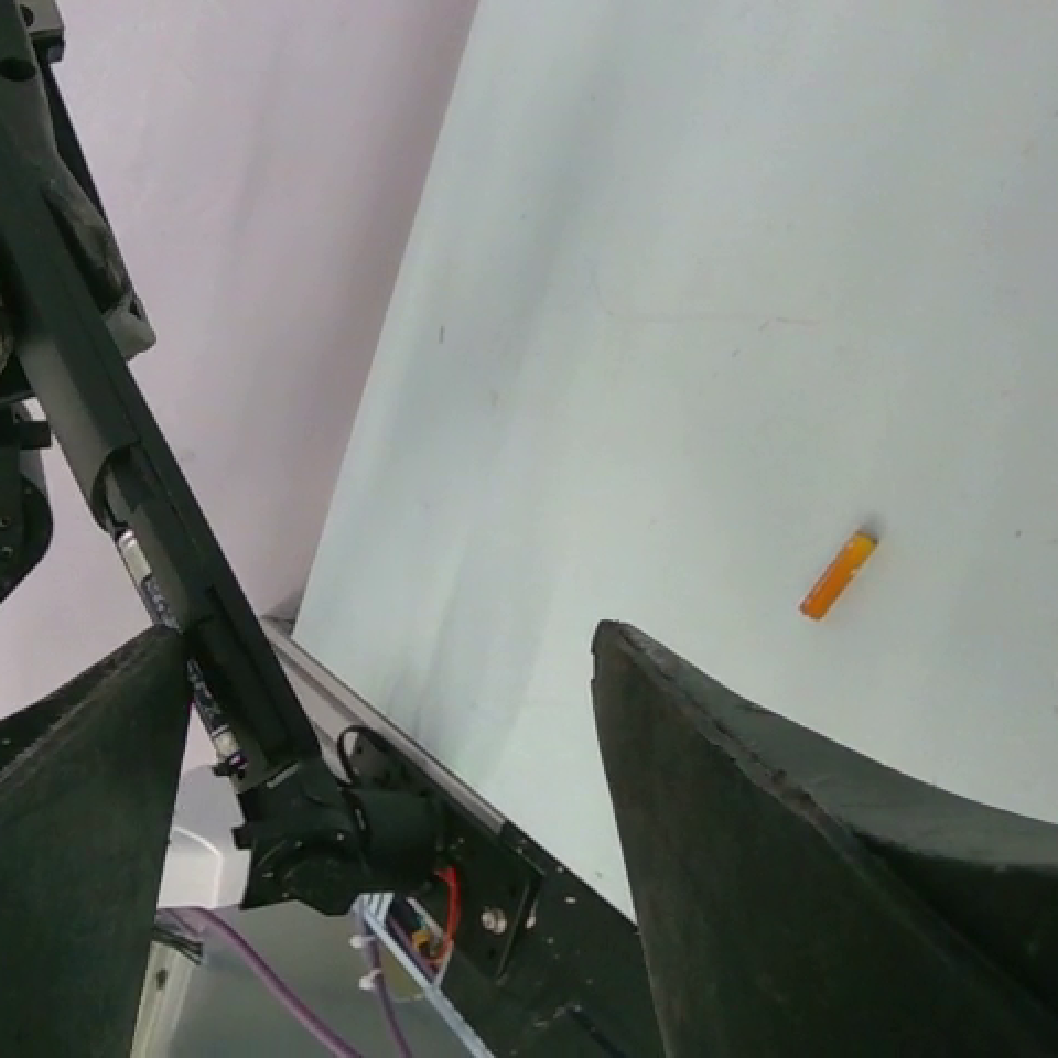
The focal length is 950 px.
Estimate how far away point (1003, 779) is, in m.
0.35
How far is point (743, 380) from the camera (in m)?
0.48
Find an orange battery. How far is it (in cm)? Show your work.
Pixel: (862, 541)
Edges: (807, 617), (869, 534)
Span in pixels = sqrt((869 - 807)^2 + (617 - 534)^2) = 104 px
True span ≈ 4.5 cm
Distance = focal length * true span / span in pixels = 950 * 4.5 / 104 = 41.1 cm
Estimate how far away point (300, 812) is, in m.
0.52
